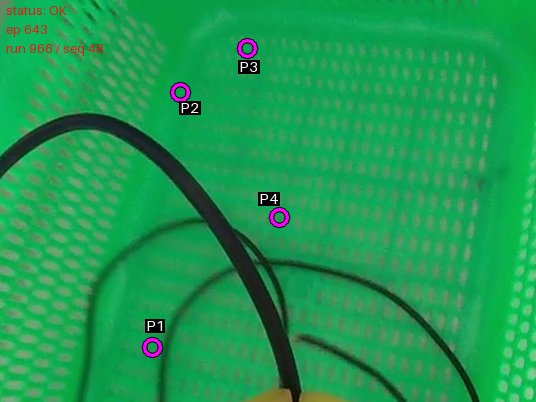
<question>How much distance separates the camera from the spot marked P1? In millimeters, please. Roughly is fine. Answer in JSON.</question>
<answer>{"answer_mm": 278}</answer>
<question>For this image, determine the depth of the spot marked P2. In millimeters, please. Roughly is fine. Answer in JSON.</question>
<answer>{"answer_mm": 317}</answer>
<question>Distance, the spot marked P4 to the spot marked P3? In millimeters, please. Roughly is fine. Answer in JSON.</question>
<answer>{"answer_mm": 106}</answer>
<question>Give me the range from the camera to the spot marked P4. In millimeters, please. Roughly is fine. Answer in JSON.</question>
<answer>{"answer_mm": 281}</answer>
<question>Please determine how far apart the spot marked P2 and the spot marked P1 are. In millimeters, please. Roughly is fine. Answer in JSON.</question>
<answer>{"answer_mm": 146}</answer>
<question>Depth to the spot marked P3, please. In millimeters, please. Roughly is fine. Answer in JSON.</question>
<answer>{"answer_mm": 316}</answer>
